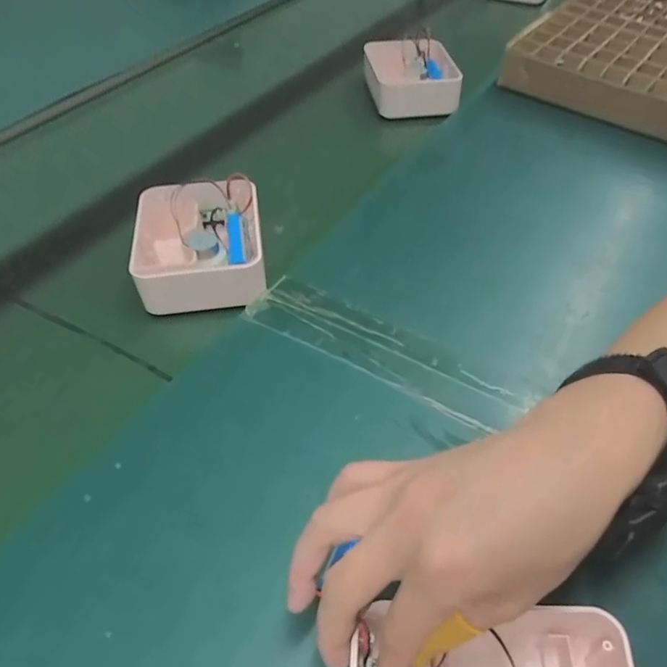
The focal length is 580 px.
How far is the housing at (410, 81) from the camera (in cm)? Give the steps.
Endpoints: (364, 78), (463, 78)
Actual span: about 11.9 cm
Span in the image = 463 - 364 = 99 px
Depth = focal length * actual span / span in the image = 580 * 11.9 / 99 = 69.7 cm
